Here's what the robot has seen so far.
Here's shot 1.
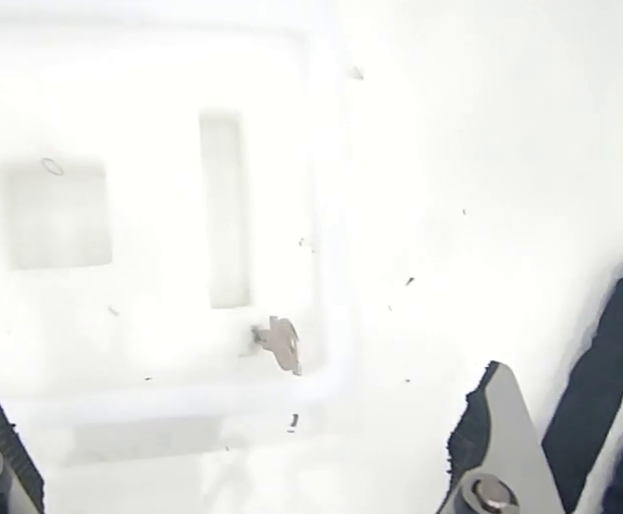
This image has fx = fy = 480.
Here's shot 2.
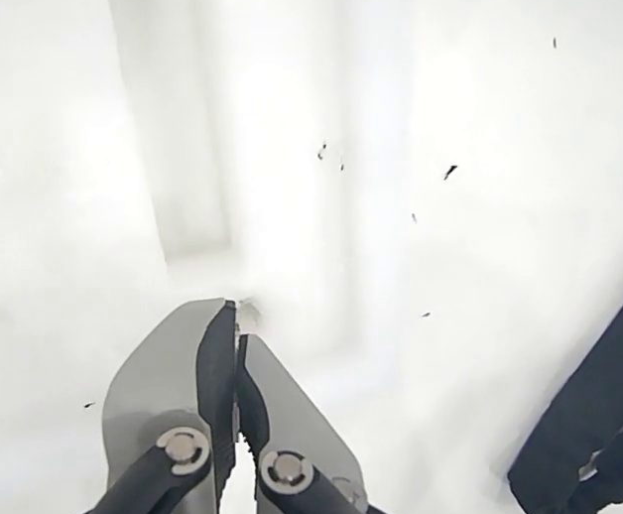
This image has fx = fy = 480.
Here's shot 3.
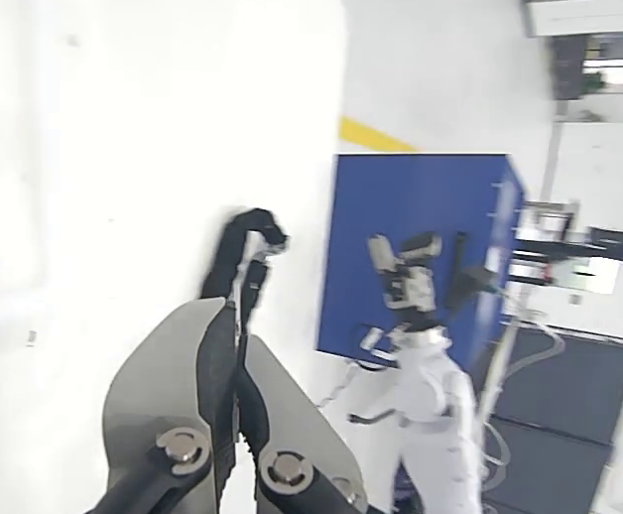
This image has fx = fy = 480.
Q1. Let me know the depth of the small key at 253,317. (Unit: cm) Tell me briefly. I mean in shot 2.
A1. It's roughly 19 cm from the lens.

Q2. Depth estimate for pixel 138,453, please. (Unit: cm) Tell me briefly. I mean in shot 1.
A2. It's roughly 24 cm from the lens.

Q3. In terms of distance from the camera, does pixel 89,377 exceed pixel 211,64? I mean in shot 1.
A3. no

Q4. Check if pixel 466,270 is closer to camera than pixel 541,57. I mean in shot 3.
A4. yes

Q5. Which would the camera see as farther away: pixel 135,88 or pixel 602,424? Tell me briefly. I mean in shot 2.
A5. Pixel 602,424, by depth.

